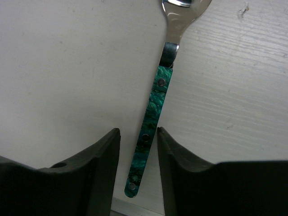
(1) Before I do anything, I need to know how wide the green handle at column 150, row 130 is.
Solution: The real width of the green handle at column 150, row 130 is roughly 0.5 inches.
